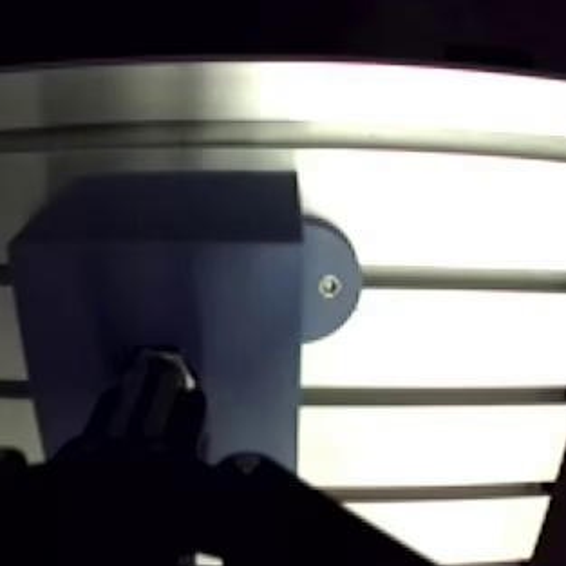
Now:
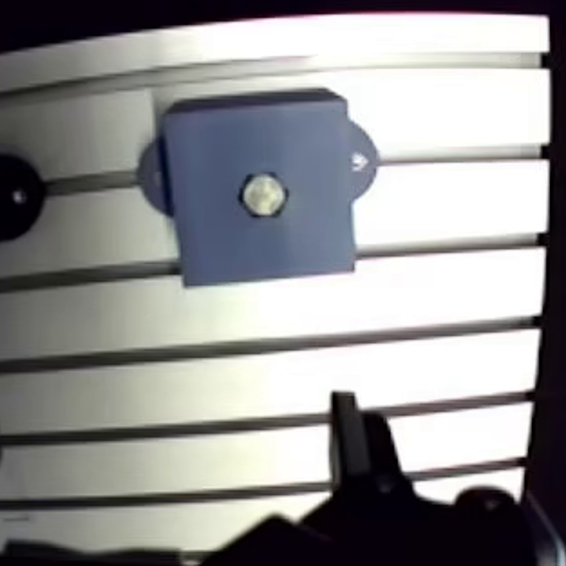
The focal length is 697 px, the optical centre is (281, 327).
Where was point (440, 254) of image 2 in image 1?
[436, 404]
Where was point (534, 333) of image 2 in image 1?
[544, 500]
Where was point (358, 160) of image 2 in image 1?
[331, 283]
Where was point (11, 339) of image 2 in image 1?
out of view
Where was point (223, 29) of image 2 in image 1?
[147, 74]
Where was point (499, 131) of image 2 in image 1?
[544, 250]
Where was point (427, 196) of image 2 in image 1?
[428, 331]
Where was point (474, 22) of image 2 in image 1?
[530, 90]
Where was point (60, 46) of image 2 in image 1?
out of view
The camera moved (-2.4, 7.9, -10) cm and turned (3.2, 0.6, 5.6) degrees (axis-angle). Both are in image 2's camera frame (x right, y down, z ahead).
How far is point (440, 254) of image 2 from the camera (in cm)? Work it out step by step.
Match in image 1: (436, 404)
Lens distortion: small
Without the rotation = (436, 404) rotated by (-3.2, -0.6, -5.6) degrees = (438, 428)
Disparity in y = 428 - 254 = 174 px
Pixels from centre = 428 - 327 = 101 px
Depth = (focal length * move down - pixels from centre * move ahead) / disparity = (697 * 7.9 - 101 * (-10)) / 174 = (5506.3 - (-1010)) / 174 = 6516.3 / 174 = 37.5 cm
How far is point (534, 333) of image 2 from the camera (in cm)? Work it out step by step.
Match in image 1: (544, 500)
Lens distortion: too large to triangulate
Depth by eye ~ 39.0 cm
